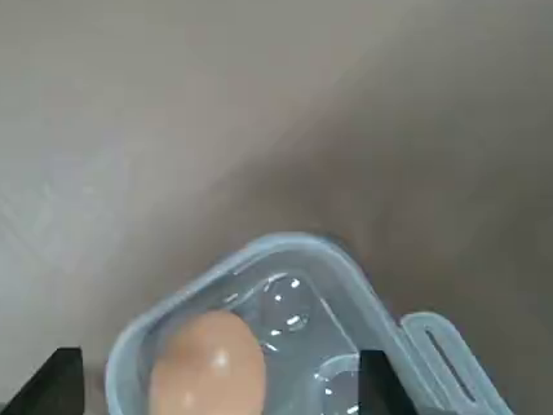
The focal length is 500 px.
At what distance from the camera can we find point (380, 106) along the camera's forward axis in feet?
0.687

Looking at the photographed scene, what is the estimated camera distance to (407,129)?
21.1 cm

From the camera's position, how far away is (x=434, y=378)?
0.643ft

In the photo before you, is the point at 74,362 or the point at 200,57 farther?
the point at 200,57

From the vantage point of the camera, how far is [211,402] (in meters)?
0.176

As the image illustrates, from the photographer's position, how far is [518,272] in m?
0.216

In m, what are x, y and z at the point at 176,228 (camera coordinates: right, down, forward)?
(-0.042, 0.009, 0.206)

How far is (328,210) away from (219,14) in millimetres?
92

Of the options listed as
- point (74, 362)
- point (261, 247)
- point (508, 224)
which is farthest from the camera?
point (508, 224)

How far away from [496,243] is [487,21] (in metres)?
0.093

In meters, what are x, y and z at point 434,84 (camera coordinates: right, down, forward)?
(0.066, -0.051, 0.211)

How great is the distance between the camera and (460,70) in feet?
0.692

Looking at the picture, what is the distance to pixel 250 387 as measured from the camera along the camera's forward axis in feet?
0.599

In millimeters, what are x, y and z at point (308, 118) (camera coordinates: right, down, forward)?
(13, -37, 208)

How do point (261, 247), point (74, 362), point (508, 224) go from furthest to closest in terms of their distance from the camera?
point (508, 224) → point (261, 247) → point (74, 362)

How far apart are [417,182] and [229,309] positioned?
0.094 meters

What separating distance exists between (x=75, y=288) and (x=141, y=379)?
0.151ft

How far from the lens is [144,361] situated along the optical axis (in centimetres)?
19.8

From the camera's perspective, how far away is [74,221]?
0.203 meters

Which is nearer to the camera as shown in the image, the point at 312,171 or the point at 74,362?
the point at 74,362

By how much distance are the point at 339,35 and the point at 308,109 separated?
3.3cm

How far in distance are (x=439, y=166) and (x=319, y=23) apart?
77mm
